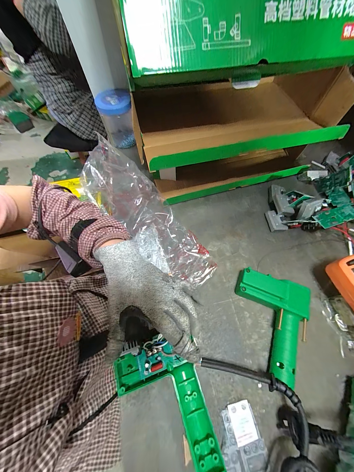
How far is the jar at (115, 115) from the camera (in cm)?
42.6
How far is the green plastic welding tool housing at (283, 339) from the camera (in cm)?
26.3
